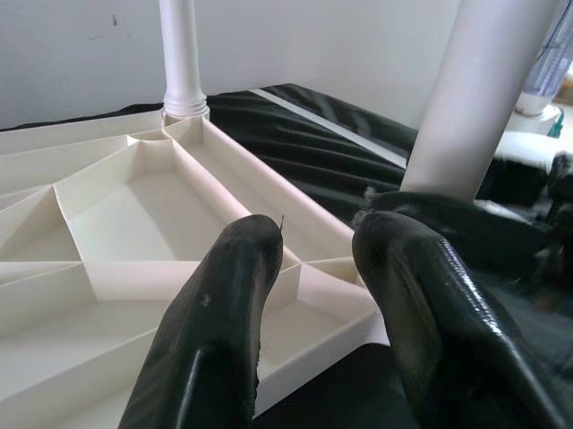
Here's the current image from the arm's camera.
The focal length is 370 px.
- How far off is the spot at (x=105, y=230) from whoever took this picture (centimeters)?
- 25.5 centimeters
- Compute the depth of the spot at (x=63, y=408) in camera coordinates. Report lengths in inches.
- 6.3 inches
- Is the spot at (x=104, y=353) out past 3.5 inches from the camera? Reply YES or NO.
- YES
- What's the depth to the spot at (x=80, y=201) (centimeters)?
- 27.2 centimeters
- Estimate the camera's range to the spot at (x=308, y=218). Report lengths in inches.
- 10.7 inches
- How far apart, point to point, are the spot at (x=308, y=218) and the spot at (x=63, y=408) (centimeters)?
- 18.0 centimeters
